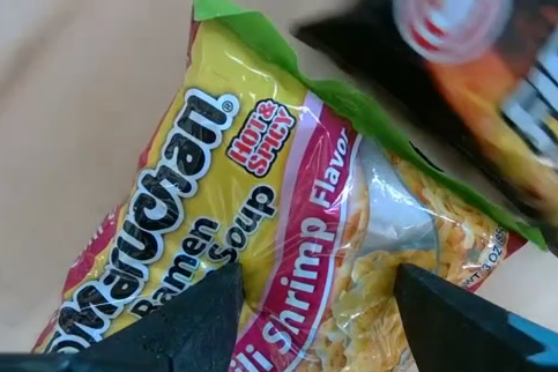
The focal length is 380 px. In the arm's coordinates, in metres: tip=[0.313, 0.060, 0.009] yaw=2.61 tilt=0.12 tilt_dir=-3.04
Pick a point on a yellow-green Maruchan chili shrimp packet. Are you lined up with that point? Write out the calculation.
Yellow-green Maruchan chili shrimp packet: pixel (257, 196)
Where the gripper would land: (317, 277)
Error right in the picture ~ -0.017 m
Error up in the picture ~ 0.026 m
Picture right, in the arm's axes = (cos(yaw), sin(yaw)) = (cos(2.61), sin(2.61)) = (-0.862, 0.507)
Picture up, in the arm's axes = (-sin(yaw), cos(yaw)) = (-0.507, -0.862)
Move = error right * picture right + error up * picture up = -0.017 * (-0.862, 0.507) + 0.026 * (-0.507, -0.862) = (0.001, -0.031) m
Target = tip + move = (0.313, 0.060) + (0.001, -0.031) = (0.314, 0.029) m
Length of the move = sqrt(0.001**2 + (-0.031)**2) = 0.031 m
Lined up (within 0.02 m)? 0.031 >= 0.02, so no
